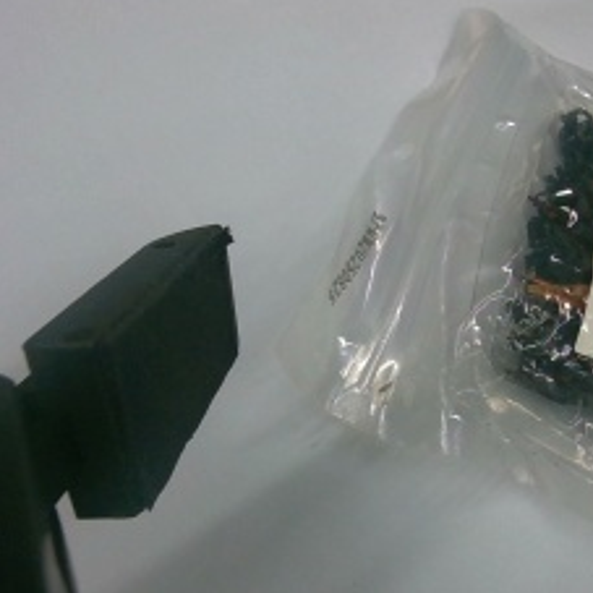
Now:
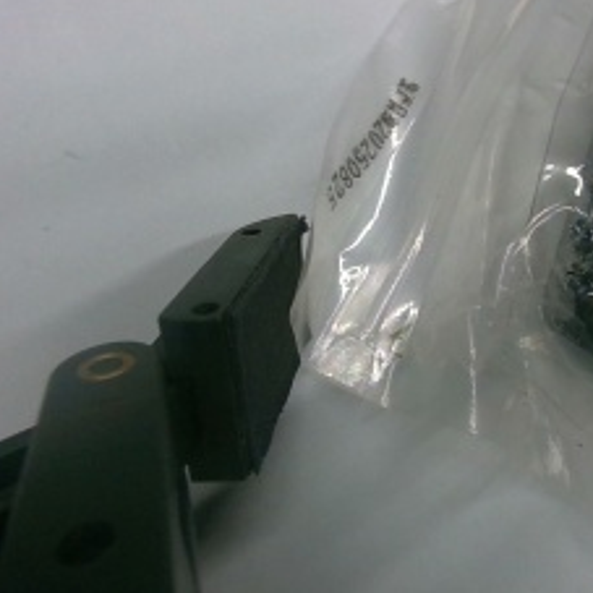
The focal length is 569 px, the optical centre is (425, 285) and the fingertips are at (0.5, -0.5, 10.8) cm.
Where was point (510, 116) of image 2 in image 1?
[453, 238]
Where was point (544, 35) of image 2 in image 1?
[471, 178]
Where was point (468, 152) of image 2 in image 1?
[432, 263]
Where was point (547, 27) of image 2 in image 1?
[473, 172]
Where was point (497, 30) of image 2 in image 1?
[439, 179]
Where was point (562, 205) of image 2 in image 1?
[497, 293]
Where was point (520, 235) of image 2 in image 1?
[468, 317]
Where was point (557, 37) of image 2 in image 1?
[481, 178]
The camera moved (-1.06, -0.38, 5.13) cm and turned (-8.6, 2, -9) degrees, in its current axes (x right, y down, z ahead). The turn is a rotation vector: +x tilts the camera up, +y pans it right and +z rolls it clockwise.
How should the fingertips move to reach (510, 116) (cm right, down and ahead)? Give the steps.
In image 1: (453, 238)
Lens distortion: small
With the camera's turn undone = (453, 238) rotated by (8.6, -2, 9) degrees = (448, 154)
Parallax in x = 448 - 510 = -62 px
Pixels from centre = 448 - 425 = 23 px
Depth = (focal length * move right - pixels from centre * move ahead) / parallax = (569 * (-1.06) - 23 * 5.13) / (-62) = (-603.14 - 117.99) / (-62) = -721.13 / (-62) = 11.6 cm
Right of the camera = (x - centre x) * depth / focal length = (510 - 425) * 11.6 / 569 = 1.7 cm
Down from the camera = (y - centre y) * depth / focal length = (116 - 285) * 11.6 / 569 = -3.4 cm
From the fingertips = (right, down, depth) - fingertips = (1.7, -3.4, 11.6) - (0.5, -0.5, 10.8) = (1.2, -2.9, 0.8) cm
Between the fingers? no
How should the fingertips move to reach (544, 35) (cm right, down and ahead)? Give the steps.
In image 1: (471, 178)
Lens distortion: small
With the camera's turn undone = (471, 178) rotated by (8.6, -2, 9) degrees = (476, 95)
Parallax in x = 476 - 544 = -68 px
Pixels from centre = 476 - 425 = 51 px
Depth = (focal length * move right - pixels from centre * move ahead) / parallax = (569 * (-1.06) - 51 * 5.13) / (-68) = (-603.14 - 261.63) / (-68) = -864.77 / (-68) = 12.7 cm
Right of the camera = (x - centre x) * depth / focal length = (544 - 425) * 12.7 / 569 = 2.7 cm
Down from the camera = (y - centre y) * depth / focal length = (35 - 285) * 12.7 / 569 = -5.6 cm
From the fingertips = (right, down, depth) - fingertips = (2.7, -5.6, 12.7) - (0.5, -0.5, 10.8) = (2.2, -5.1, 1.9) cm
Between the fingers? no
